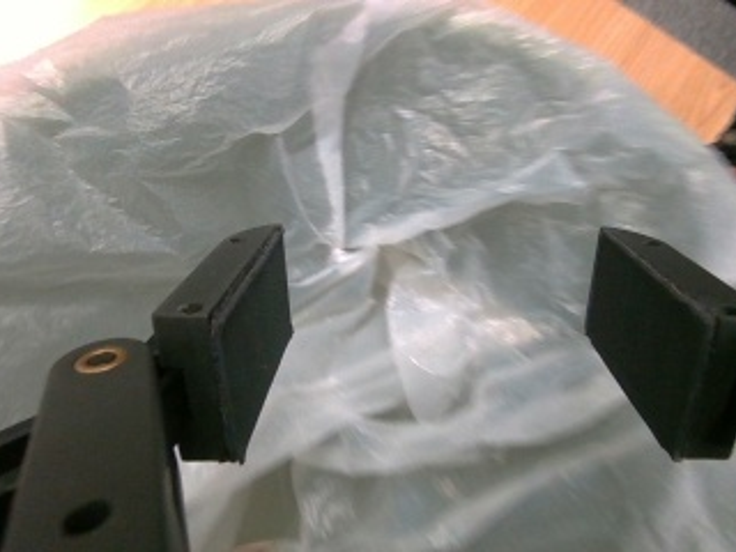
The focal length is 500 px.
Do you think point (281, 297) or point (224, 403) is closer to the camera?
Answer: Point (224, 403), I think.
I'd like the distance from the camera to point (127, 405). Round it.
Answer: About 7 cm from the camera.
Using depth, how far is point (281, 297) from point (224, 403)? Round it.
Answer: About 3 cm apart.
Please tell me the depth of point (677, 343) as seen from the camera. Round it.
Answer: I'd say 8 cm.
What's the camera depth reading for point (113, 417)? Round it.
Answer: The depth is 6 cm.
I want to know how far point (707, 31) is from the camera. Round it.
Answer: Estimated at 107 cm.
Work out how far point (698, 442) is from the camera's viewpoint. Round it.
Answer: Maybe 8 cm.
Please compute the straight-line distance between point (113, 417) and point (698, 442). Round it.
Answer: Just about 9 cm.
